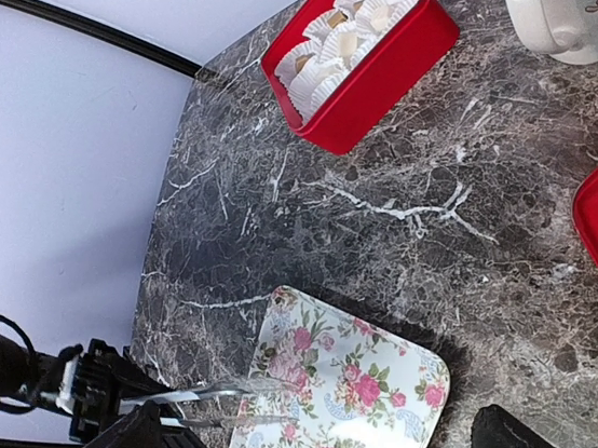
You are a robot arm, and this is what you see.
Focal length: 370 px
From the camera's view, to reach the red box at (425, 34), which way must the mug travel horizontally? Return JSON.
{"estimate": "left"}

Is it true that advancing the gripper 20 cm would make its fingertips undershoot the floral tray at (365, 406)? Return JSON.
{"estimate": false}

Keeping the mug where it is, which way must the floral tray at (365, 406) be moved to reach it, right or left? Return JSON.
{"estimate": "right"}

